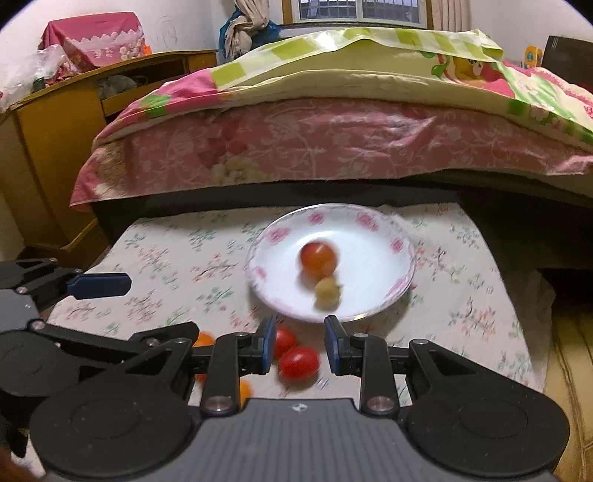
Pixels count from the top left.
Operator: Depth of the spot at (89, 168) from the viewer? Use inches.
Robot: Around 15.7 in.
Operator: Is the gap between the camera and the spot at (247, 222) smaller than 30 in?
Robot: Yes
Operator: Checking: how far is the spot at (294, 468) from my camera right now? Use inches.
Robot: 1.5 in from the camera.
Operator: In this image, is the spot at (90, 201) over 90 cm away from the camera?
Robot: No
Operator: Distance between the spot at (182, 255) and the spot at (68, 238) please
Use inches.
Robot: Somewhere around 26.0 in.
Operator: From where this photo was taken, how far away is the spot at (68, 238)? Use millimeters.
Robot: I'd say 658 mm.
